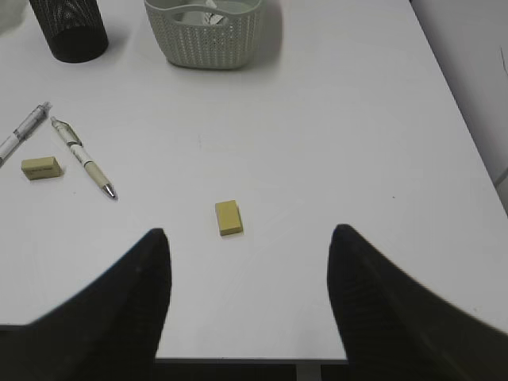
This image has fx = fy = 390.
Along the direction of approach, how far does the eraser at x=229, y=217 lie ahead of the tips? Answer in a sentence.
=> The approach depth from the fingertips to the eraser at x=229, y=217 is about 22.8 cm.
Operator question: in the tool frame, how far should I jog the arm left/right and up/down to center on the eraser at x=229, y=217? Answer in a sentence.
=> The alignment correction needed for the eraser at x=229, y=217 in the end effector's frame is 1.8 cm left and 11.9 cm down.
